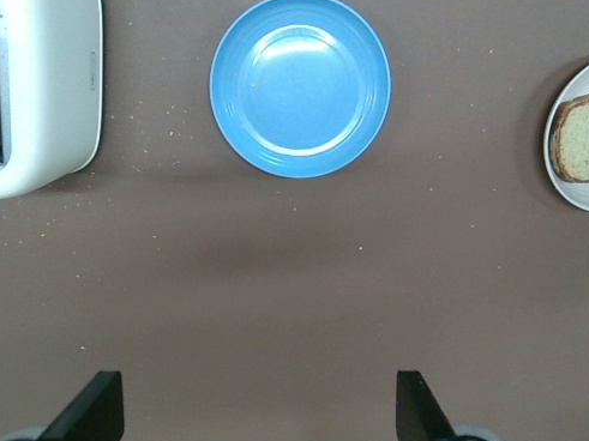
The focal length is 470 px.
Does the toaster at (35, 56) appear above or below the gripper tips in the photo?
above

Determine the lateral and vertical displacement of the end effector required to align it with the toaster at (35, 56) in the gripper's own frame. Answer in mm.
left 188, up 160

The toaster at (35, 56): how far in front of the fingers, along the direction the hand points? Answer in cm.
20.7

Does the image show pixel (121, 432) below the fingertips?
yes

